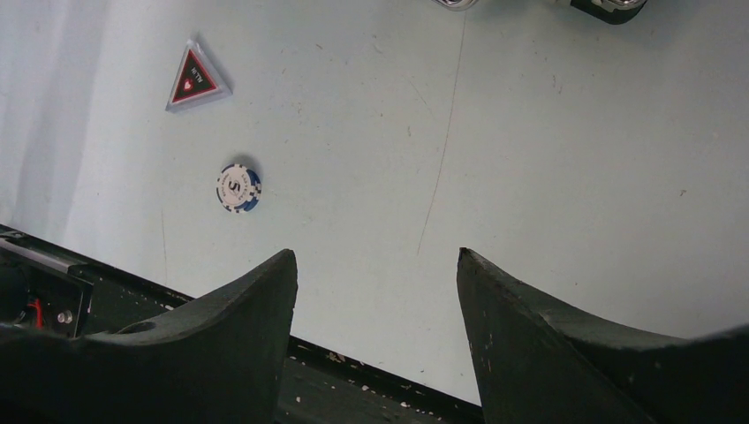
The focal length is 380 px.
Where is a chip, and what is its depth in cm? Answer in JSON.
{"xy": [238, 187], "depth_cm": 33.2}
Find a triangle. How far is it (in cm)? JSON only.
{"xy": [194, 79], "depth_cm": 35.2}
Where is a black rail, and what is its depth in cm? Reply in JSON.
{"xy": [106, 300], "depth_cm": 39.0}
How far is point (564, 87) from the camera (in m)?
0.26
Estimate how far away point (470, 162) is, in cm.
27.6
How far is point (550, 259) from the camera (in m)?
0.26
